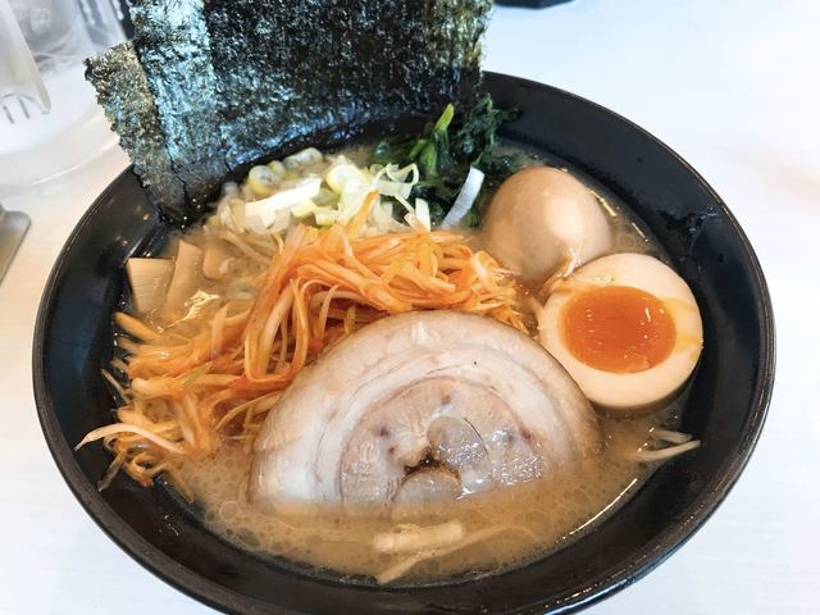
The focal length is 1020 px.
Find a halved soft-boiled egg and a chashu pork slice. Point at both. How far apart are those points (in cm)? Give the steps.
Halved soft-boiled egg: pixel (624, 331), depth ≈ 28.6 cm
Chashu pork slice: pixel (420, 417), depth ≈ 25.3 cm
Gap across the image ≈ 6.1 cm
Depth gap = 28.6 - 25.3 = 3.3 cm
Distance = √(gap across the image² + depth gap²) = √(6.1² + 3.3²) = 6.9 cm
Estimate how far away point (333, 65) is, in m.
0.336
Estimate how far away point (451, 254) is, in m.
0.296
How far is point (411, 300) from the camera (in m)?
0.276
